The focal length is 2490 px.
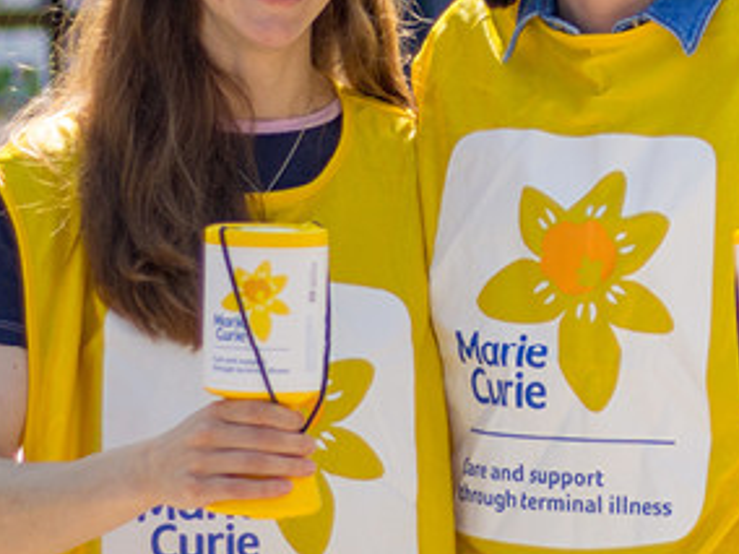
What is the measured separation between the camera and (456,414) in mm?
2580

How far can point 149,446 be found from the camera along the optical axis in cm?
230

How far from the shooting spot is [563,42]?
104 inches

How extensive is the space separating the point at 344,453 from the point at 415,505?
89 mm

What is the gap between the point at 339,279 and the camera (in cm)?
253

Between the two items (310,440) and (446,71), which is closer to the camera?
(310,440)

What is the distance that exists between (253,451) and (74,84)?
1.99 feet

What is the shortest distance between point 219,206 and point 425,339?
0.83 feet

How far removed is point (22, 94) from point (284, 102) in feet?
18.8

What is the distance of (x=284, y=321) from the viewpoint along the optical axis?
89.2 inches

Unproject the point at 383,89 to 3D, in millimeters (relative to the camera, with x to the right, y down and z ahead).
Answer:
(15, -204, 2707)

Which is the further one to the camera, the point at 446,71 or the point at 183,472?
the point at 446,71

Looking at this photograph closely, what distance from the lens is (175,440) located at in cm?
228

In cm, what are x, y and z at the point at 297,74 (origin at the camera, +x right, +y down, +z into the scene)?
(-8, -22, 265)

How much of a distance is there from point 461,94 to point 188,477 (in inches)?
24.1

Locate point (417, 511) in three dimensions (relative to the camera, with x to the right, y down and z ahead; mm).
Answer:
(48, 234, 2500)

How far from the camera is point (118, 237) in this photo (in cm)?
245

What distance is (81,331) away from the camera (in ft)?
8.09

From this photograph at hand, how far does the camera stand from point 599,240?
2518 millimetres

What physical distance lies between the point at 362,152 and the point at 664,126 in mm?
320
